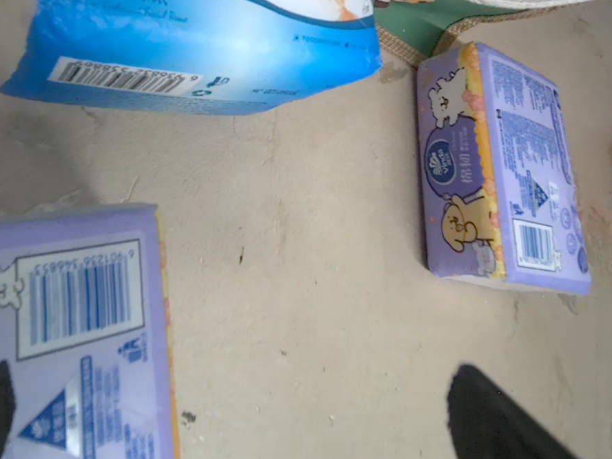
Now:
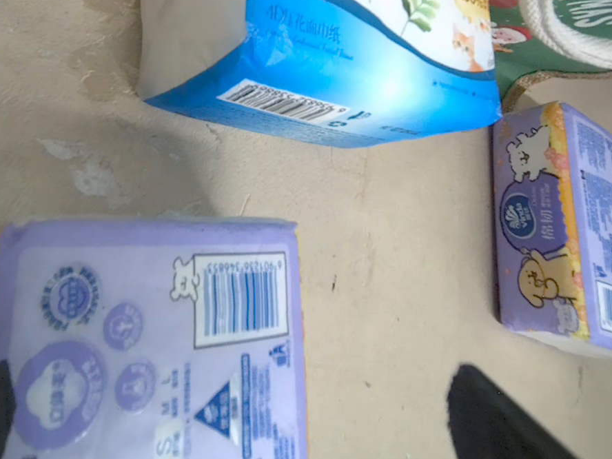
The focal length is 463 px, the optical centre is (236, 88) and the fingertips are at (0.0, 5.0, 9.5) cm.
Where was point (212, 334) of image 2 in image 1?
[41, 342]
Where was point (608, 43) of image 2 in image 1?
out of view
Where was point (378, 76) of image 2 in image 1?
[223, 37]
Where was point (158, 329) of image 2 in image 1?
out of view
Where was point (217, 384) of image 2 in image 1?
[49, 395]
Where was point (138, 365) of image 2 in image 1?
out of view
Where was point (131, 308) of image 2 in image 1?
out of view
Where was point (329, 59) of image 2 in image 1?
[156, 24]
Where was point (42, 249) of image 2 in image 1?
out of view
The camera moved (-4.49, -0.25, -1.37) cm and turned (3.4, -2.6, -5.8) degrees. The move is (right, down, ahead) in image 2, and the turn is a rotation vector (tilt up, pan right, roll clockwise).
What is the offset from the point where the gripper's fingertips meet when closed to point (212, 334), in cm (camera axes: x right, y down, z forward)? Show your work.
Match in image 1: (41, 342)
Lens distortion: small
Without the rotation = (41, 342) rotated by (-3.4, 2.6, 5.8) degrees = (33, 353)
Parallax in x = 33 - 212 = -179 px
Pixels from centre = 33 - 236 = -203 px
Depth = (focal length * move right - pixels from centre * move ahead) / parallax = (463 * (-4.49) - (-203) * (-1.37)) / (-179) = (-2078.87 - 278.11) / (-179) = -2356.98 / (-179) = 13.2 cm
Right of the camera ~ -0.7 cm
Down from the camera ~ 6.6 cm
Offset = (right, down, depth) - fingertips = (-0.7, 6.6, 13.2) - (0.0, 5.0, 9.5) = (-0.7, 1.6, 3.7) cm
Would the fingertips close on that exact spot? no
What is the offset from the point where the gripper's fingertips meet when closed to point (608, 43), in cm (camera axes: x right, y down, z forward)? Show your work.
Match in image 1: out of view, so can't triangulate
Depth ~ 21.4 cm
Right of the camera ~ 17.3 cm
Down from the camera ~ -1.9 cm
Offset = (right, down, depth) - fingertips = (17.3, -1.9, 21.4) - (0.0, 5.0, 9.5) = (17.3, -6.9, 11.9) cm
Would the fingertips close on that exact spot? no
